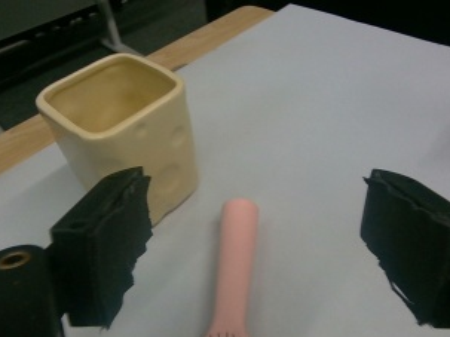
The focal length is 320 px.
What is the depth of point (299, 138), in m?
0.34
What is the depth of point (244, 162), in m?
0.32
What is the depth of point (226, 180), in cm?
30.7
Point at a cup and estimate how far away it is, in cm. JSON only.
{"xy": [113, 109], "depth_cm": 27.1}
